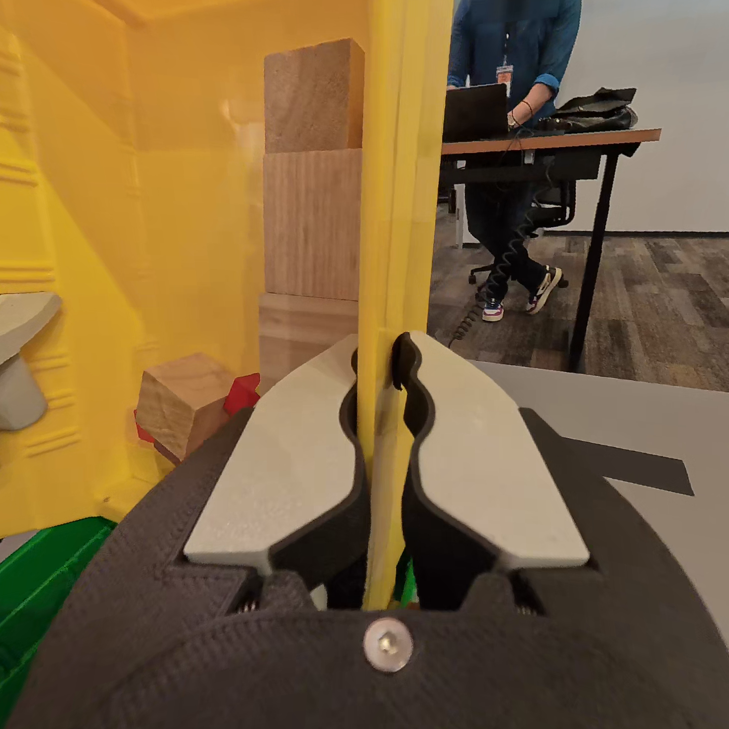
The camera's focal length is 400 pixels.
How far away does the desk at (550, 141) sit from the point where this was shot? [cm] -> 126.8
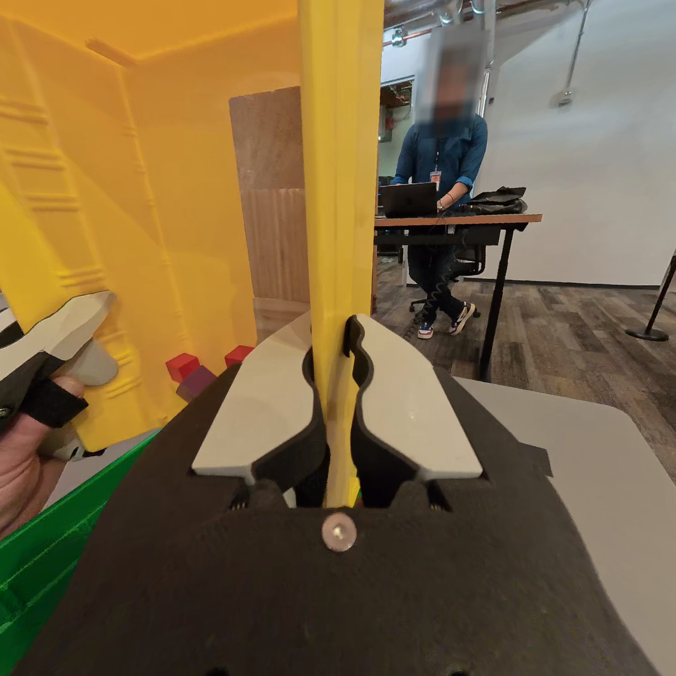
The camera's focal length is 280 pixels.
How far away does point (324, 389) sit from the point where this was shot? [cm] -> 10.8
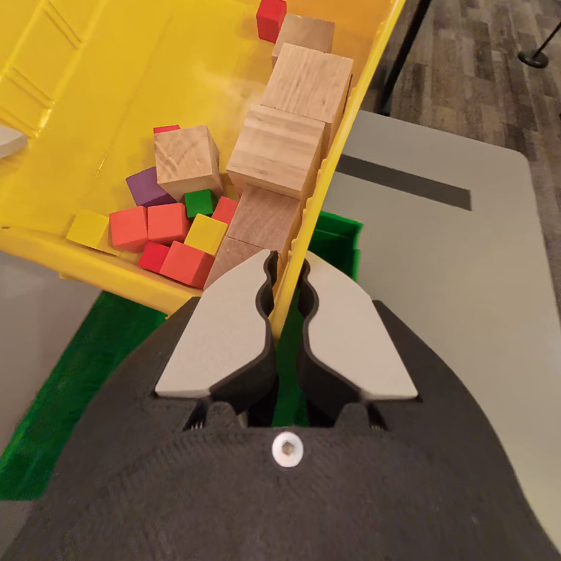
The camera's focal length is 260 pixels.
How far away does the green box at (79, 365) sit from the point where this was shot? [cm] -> 21.3
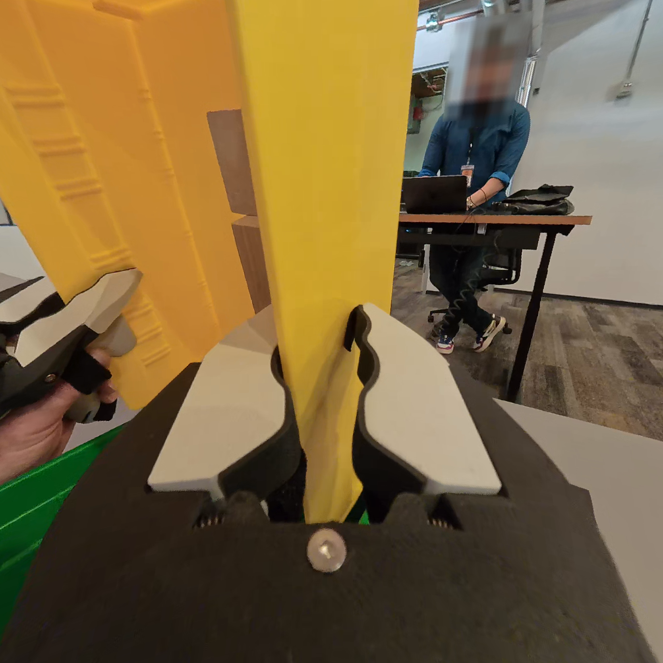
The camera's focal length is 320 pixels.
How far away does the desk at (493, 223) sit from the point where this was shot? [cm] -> 144.9
